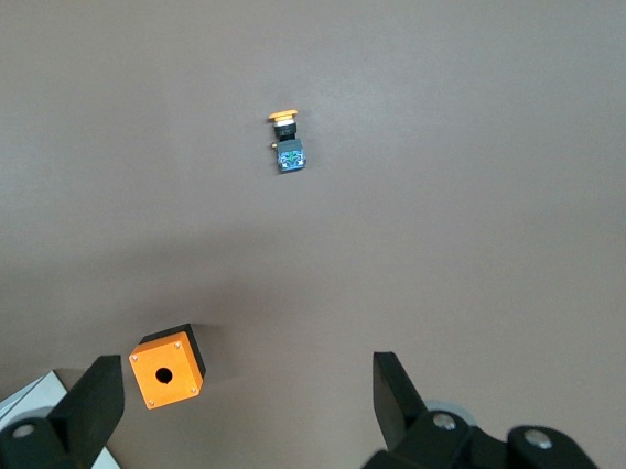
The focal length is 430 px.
- If the camera image were mistakenly flipped horizontally, would the orange cube at x=168, y=366 appear to the right or left of the gripper?
- Right.
- Sweeping the orange cube at x=168, y=366 farther from the orange-yellow-capped button at x=285, y=142: fingers go on which side of the orange cube at x=168, y=366, right or left, in the camera view?
- Right.
- Which is safer from a crop that removes the bottom part of the photo, the orange-yellow-capped button at x=285, y=142 or the orange cube at x=168, y=366?
- The orange-yellow-capped button.
